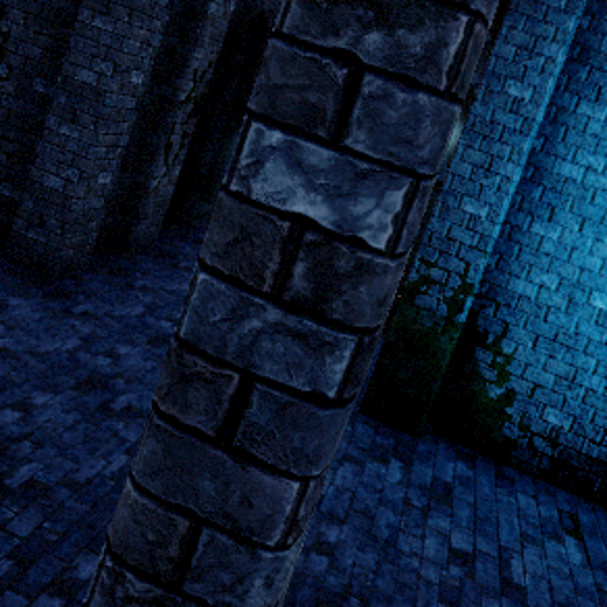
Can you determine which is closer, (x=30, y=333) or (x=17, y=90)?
(x=30, y=333)

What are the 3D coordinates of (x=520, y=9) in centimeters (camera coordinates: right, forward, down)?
(253, 706, -341)

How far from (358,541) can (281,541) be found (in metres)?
4.85

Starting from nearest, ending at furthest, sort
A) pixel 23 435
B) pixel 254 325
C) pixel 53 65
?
pixel 254 325, pixel 23 435, pixel 53 65

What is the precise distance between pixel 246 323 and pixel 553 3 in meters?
6.97

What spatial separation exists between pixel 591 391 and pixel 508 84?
388 centimetres

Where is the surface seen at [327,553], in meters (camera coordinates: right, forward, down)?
(0.24, 6.20, 2.03)

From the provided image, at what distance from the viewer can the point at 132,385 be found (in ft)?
25.1

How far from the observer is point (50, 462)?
614 cm

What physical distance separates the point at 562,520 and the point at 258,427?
286 inches

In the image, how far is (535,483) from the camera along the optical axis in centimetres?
859

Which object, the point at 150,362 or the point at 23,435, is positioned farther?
the point at 150,362

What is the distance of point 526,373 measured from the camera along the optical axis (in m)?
8.38

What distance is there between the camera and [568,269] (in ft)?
26.0

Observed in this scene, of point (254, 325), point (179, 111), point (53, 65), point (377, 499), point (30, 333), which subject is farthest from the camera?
point (179, 111)

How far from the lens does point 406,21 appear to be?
4.73 ft

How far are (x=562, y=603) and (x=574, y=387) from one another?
2.53 metres

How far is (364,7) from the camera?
1.46 metres

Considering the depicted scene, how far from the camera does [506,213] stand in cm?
796

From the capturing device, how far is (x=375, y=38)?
1469 mm

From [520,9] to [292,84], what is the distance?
265 inches

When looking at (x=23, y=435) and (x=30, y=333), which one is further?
(x=30, y=333)

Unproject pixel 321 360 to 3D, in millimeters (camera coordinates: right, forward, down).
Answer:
(49, 1700, 126)
